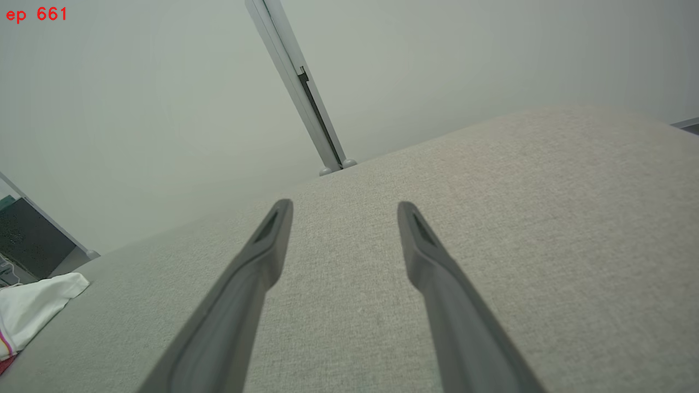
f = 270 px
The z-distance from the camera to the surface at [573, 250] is nineteen centimetres.
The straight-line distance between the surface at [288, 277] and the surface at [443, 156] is twenty-five centimetres.
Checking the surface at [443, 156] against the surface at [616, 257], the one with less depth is the surface at [616, 257].
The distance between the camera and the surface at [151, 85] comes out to sixty-four centimetres.
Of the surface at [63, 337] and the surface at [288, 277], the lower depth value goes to the surface at [288, 277].
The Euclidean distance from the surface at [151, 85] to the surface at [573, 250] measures eighty-four centimetres.
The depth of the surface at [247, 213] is forty-three centimetres.
